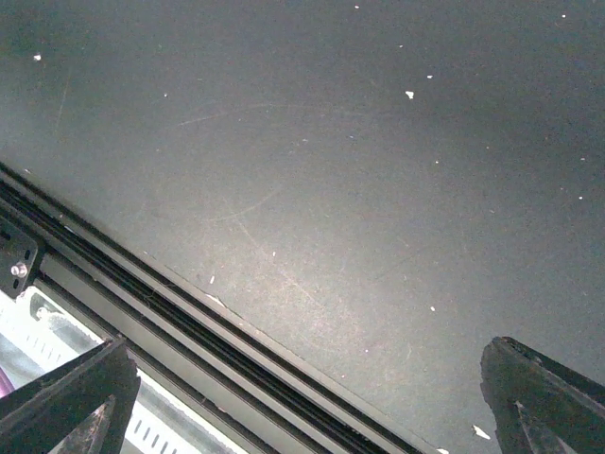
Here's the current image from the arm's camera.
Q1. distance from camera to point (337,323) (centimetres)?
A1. It's 29.6 centimetres away.

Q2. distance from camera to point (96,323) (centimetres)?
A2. It's 36.2 centimetres away.

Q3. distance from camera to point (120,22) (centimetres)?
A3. It's 34.0 centimetres away.

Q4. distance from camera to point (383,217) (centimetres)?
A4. It's 28.3 centimetres away.

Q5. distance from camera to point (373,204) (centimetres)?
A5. It's 28.4 centimetres away.

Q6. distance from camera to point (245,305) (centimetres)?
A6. It's 31.9 centimetres away.

